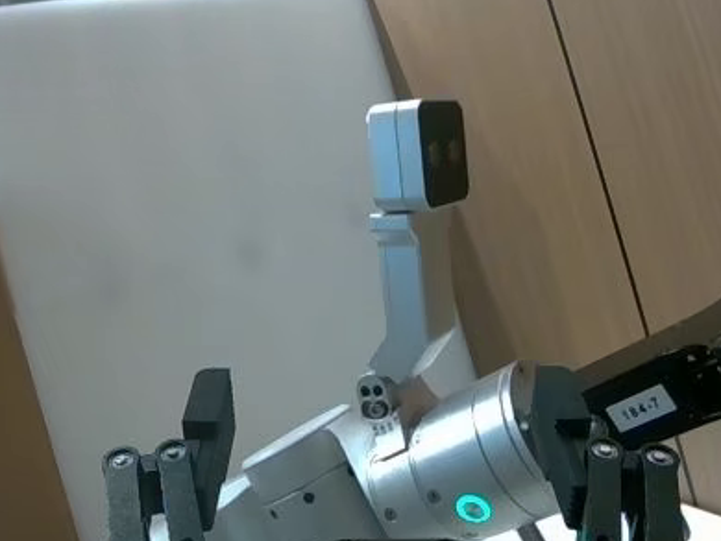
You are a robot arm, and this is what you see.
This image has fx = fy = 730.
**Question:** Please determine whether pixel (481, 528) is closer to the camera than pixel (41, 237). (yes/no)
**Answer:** Yes.

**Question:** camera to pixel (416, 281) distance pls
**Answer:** 281 millimeters.

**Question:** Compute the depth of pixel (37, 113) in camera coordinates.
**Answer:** 814 millimeters.

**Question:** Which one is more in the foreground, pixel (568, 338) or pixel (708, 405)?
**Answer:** Pixel (708, 405).

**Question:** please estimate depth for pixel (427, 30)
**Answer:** 867 millimeters.

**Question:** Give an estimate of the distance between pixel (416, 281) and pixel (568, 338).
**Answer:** 552 millimeters.

